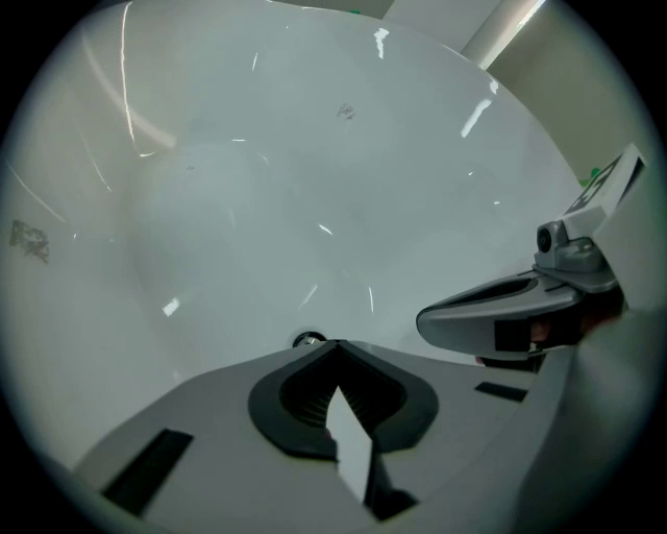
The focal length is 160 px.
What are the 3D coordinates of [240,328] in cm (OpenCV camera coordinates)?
(-13.9, 9.4, 20.4)

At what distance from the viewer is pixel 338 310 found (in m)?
0.270

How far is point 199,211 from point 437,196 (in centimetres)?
42.6

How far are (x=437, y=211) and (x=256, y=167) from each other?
36.4 cm

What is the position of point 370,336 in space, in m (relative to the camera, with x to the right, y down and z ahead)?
(0.066, 0.129, 0.264)

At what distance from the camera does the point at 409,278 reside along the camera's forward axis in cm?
27.7

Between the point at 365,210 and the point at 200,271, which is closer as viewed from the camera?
the point at 200,271

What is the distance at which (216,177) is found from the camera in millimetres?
266

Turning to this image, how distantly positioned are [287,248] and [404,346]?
28.3 cm

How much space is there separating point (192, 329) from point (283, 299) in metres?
0.162

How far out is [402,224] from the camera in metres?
0.271

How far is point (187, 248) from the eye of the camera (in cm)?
20.1

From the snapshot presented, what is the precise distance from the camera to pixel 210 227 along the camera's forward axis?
0.230 m

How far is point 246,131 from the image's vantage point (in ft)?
0.995

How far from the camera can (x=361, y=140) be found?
250 millimetres

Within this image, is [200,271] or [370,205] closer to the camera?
[200,271]
